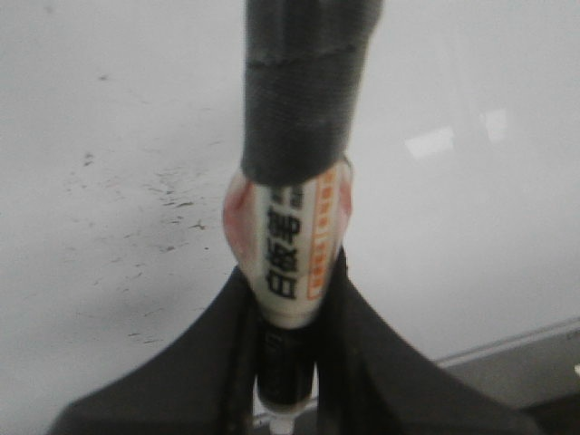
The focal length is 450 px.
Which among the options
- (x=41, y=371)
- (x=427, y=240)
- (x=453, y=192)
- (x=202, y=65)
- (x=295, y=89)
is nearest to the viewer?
(x=295, y=89)

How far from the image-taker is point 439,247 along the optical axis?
0.281 metres

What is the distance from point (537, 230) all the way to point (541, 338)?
0.122 m

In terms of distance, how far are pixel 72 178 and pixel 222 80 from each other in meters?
0.086

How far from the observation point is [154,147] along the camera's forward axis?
20.6 centimetres

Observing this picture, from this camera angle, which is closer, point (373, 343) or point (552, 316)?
point (373, 343)

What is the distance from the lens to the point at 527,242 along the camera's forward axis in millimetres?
290

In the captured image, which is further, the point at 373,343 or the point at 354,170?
the point at 354,170

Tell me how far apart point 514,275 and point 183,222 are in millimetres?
225

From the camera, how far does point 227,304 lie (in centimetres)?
9.1

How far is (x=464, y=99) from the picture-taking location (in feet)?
0.711

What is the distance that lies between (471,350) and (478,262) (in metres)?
0.102

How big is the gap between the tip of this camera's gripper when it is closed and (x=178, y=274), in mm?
159

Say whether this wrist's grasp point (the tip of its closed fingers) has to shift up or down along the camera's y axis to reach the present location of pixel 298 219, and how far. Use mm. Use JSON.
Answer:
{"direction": "up", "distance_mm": 29}

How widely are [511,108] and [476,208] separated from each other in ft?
0.214

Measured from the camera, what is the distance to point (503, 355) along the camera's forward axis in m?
0.359

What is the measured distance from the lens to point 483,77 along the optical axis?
0.211m

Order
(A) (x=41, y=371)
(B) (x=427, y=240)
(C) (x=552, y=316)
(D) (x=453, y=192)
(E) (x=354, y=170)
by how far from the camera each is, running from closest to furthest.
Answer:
(E) (x=354, y=170)
(D) (x=453, y=192)
(B) (x=427, y=240)
(A) (x=41, y=371)
(C) (x=552, y=316)

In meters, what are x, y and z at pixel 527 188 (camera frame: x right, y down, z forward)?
(0.137, -0.006, 0.261)

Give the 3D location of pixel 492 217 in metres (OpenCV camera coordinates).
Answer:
(0.122, 0.011, 0.271)

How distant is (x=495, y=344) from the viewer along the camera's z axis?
0.356 metres

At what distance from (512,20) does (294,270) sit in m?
0.170

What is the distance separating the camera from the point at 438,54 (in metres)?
0.200

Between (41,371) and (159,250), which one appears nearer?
(159,250)

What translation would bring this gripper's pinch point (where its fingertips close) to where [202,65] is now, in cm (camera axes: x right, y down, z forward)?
(-3.6, -8.8, 6.8)

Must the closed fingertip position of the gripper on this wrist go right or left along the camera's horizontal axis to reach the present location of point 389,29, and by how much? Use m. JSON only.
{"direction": "right", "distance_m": 0.042}

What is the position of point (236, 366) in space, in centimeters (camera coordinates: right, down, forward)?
(-0.8, 2.6, 6.9)
